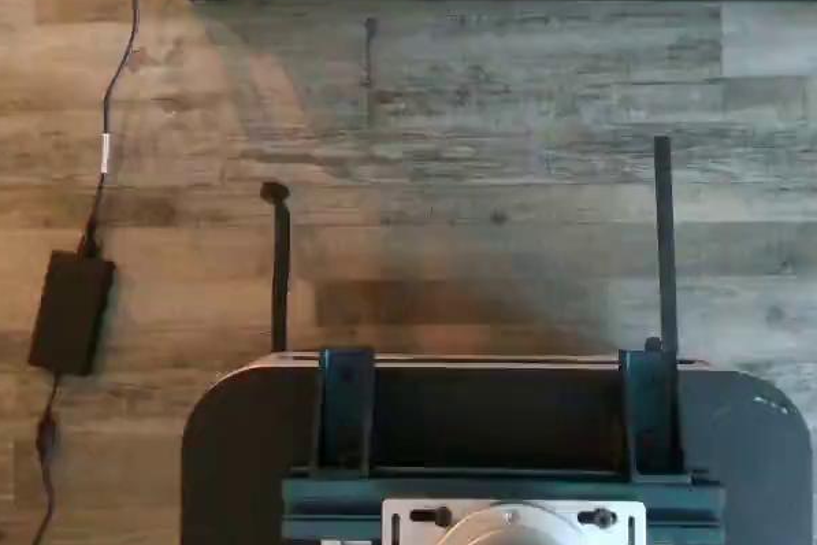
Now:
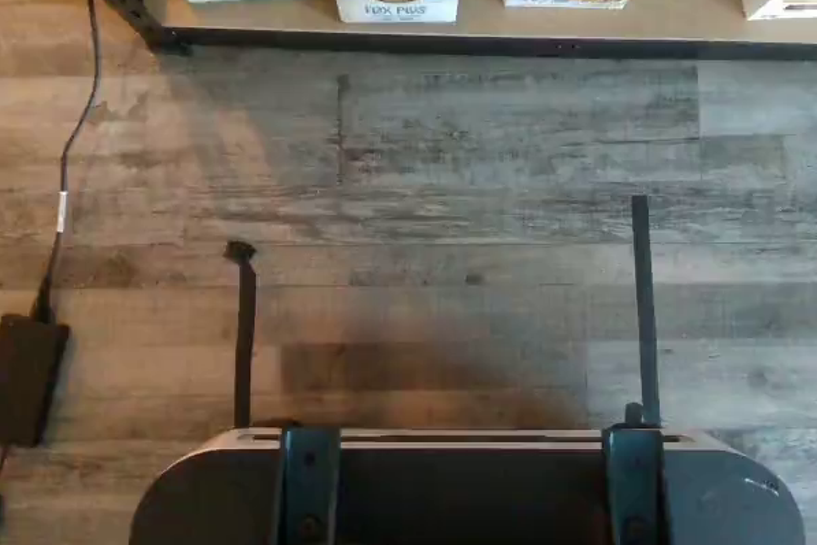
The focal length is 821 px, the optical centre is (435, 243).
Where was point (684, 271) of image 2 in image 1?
[705, 210]
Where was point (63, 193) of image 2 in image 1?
[106, 135]
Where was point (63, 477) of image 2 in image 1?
[113, 403]
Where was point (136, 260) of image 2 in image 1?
[176, 200]
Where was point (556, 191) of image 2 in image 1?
[580, 132]
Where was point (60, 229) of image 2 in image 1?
[104, 170]
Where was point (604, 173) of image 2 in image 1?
[627, 114]
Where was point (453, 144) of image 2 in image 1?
[479, 87]
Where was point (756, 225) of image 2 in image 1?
[776, 164]
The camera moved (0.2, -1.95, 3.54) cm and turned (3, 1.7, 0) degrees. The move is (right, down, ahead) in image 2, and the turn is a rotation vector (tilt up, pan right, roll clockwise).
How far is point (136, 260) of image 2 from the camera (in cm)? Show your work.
In image 1: (176, 200)
Lens distortion: small
Corrected for the turn = (176, 200) rotated by (-3, -1.7, 0) degrees = (149, 243)
Shift in y = 243 - 260 = -17 px
Pixels from centre = 243 - 243 = 0 px
Depth = (focal length · move down - pixels from centre · move ahead) / shift = (821 · (-1.95) - 0 · 3.54) / (-17) = (-1600.95 - 0) / (-17) = -1600.95 / (-17) = 94.2 cm
